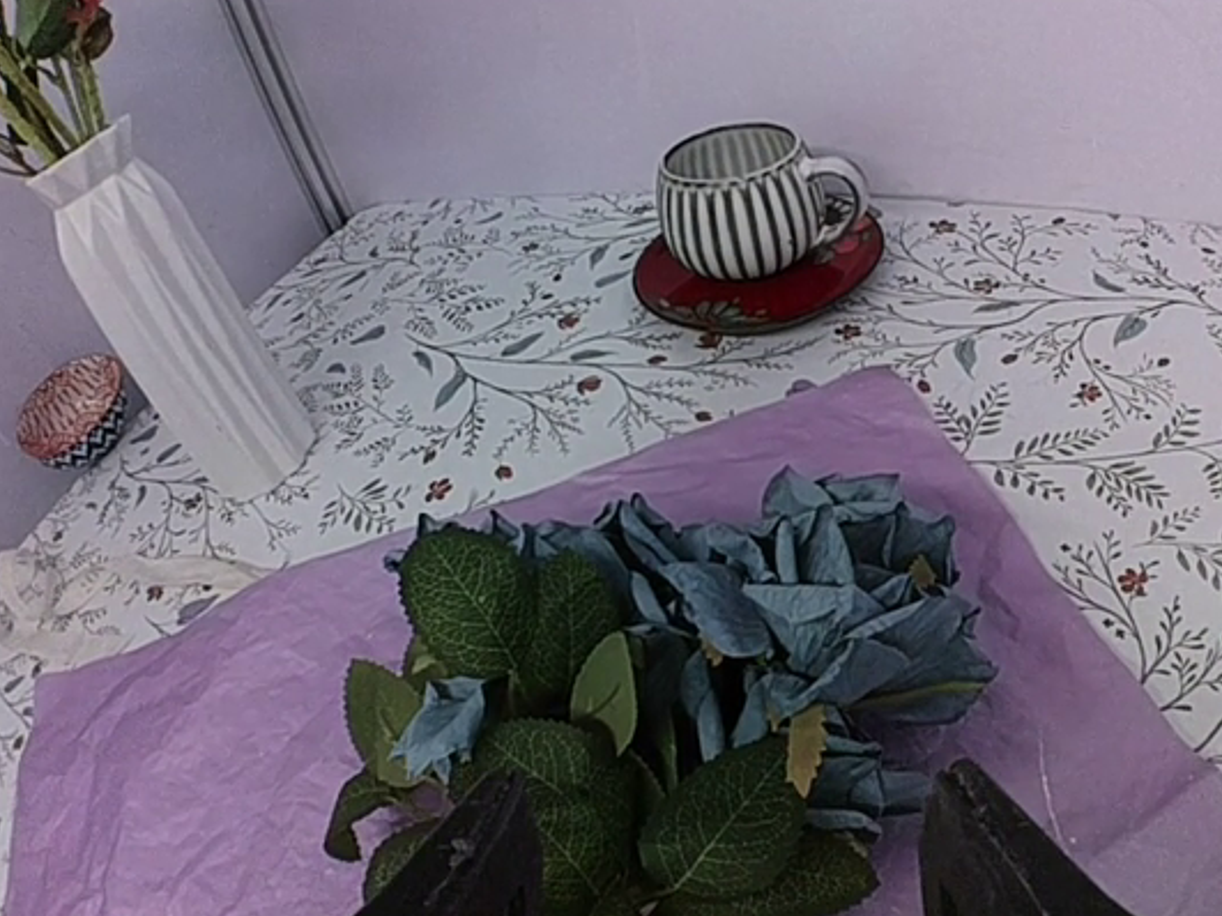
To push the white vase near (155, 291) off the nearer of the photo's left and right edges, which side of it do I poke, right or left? right
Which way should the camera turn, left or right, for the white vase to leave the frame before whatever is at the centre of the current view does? right
